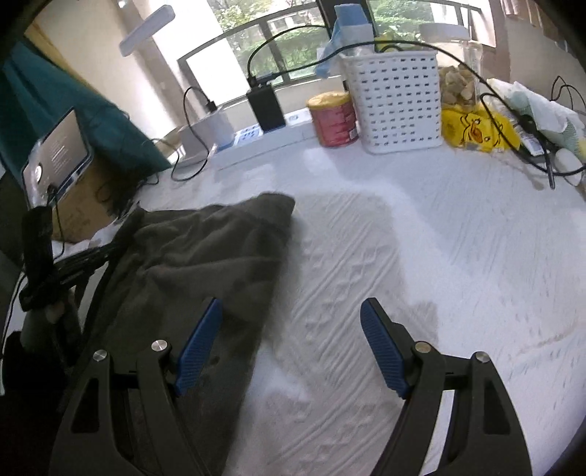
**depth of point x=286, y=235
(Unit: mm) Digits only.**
178

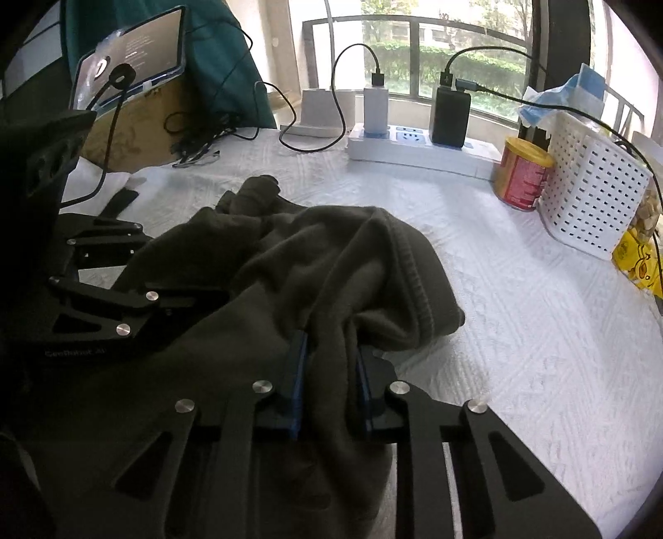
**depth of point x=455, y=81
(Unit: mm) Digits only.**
184

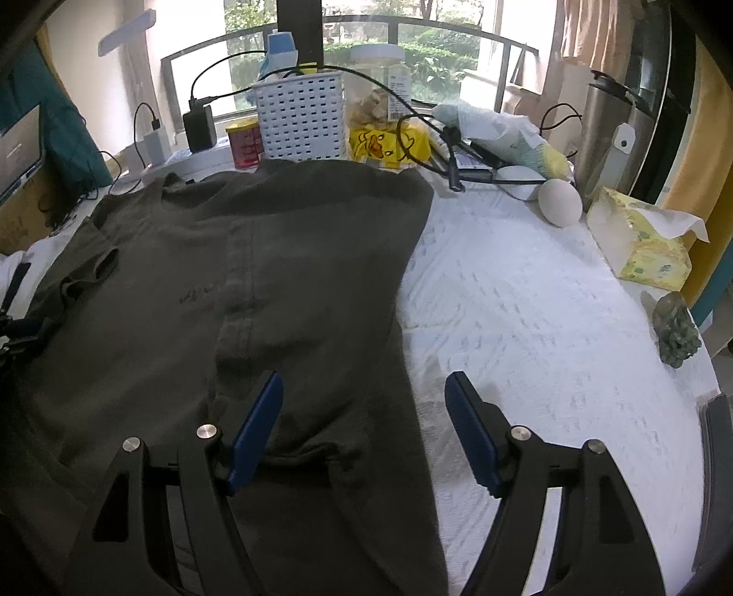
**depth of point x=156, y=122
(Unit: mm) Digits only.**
279

